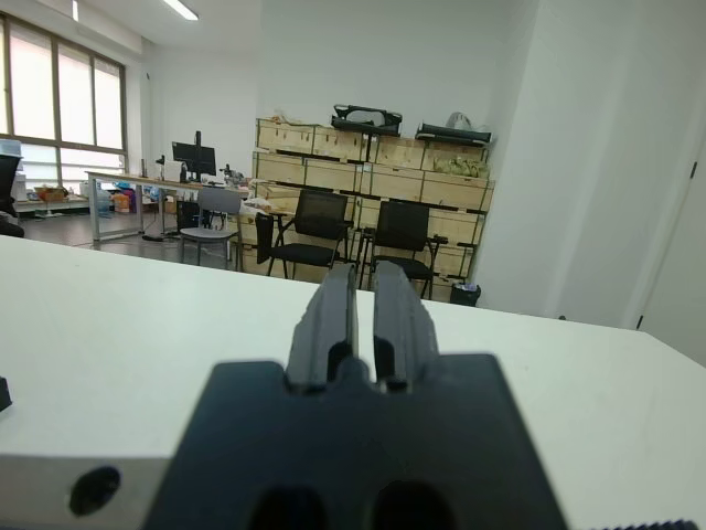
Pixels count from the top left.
Q1. Distance of the spot at (412, 242) from the lens?
(1) 4.1m
(2) 6.2m
(3) 2.7m
A1. (3) 2.7m

Q2. Is the spot at (633, 77) further away from the camera than the spot at (8, 441)?
(1) Yes
(2) No
A2. (1) Yes

Q3. closest to cam between the spot at (63, 170) and the spot at (606, 93)?
(1) the spot at (63, 170)
(2) the spot at (606, 93)
A3. (2) the spot at (606, 93)

Q4. Please report the distance between the lens and the spot at (87, 158).
(1) 4.2m
(2) 2.2m
A4. (1) 4.2m

